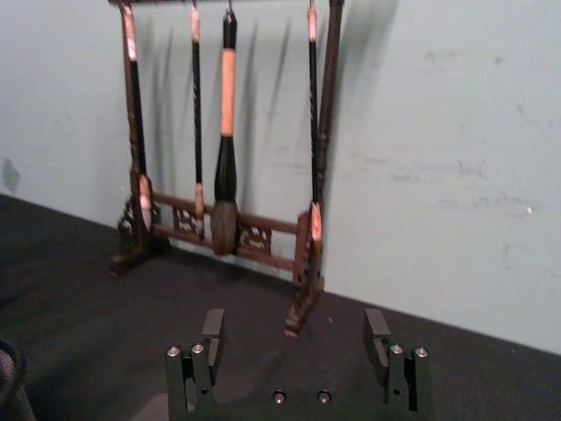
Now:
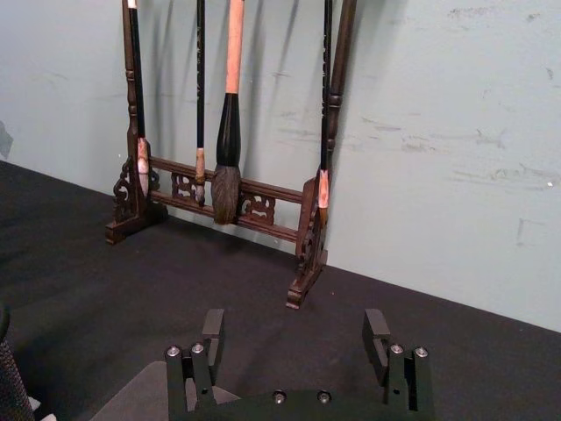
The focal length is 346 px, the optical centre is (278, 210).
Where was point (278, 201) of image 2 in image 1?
[274, 232]
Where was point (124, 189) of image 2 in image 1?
[127, 223]
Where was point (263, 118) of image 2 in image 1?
[258, 153]
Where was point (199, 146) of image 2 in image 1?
[198, 181]
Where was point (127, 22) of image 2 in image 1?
[129, 71]
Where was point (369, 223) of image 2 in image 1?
[362, 250]
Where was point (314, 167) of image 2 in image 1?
[307, 199]
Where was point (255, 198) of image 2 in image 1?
[252, 230]
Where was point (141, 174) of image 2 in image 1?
[143, 209]
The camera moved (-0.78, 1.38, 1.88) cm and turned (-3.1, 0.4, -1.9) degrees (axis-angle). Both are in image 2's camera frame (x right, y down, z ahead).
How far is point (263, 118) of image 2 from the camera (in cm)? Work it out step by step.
Match in image 1: (258, 153)
Lens distortion: small
Without the rotation = (258, 153) rotated by (3.1, -0.4, 1.9) degrees = (258, 133)
Parallax in y = 133 - 118 = 15 px
Pixels from centre = 133 - 210 = -77 px
Depth = (focal length * move down - pixels from centre * move ahead) / parallax = (346 * 1.38 - (-77) * 1.88) / 15 = (477.48 - (-144.76)) / 15 = 622.24 / 15 = 41.5 cm
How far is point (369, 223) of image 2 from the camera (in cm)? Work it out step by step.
Match in image 1: (362, 250)
Lens distortion: small
Without the rotation = (362, 250) rotated by (3.1, -0.4, 1.9) degrees = (358, 234)
Parallax in x = 358 - 369 = -11 px
Pixels from centre = 358 - 278 = 80 px
Depth = (focal length * move right - pixels from centre * move ahead) / parallax = (346 * (-0.78) - 80 * 1.88) / (-11) = (-269.88 - 150.4) / (-11) = -420.28 / (-11) = 38.2 cm
